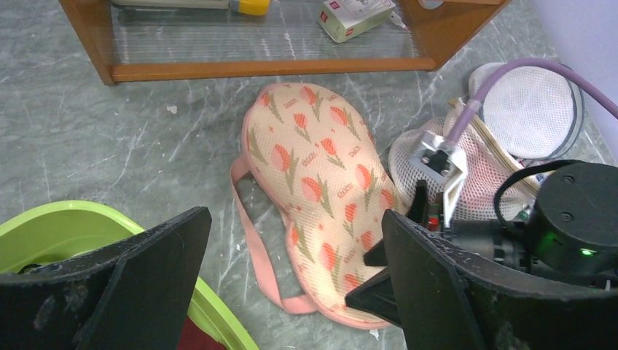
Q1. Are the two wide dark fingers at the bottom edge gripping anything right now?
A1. no, they're open and empty

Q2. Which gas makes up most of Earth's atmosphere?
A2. nitrogen

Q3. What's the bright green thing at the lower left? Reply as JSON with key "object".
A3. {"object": "tub"}

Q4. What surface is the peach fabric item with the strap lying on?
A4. the grey floor

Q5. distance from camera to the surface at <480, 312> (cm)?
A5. 7

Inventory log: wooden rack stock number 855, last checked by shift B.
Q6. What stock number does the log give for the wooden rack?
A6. The wooden rack's stock number is 855.

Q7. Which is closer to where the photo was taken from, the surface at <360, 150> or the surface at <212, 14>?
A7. surface at <360, 150>

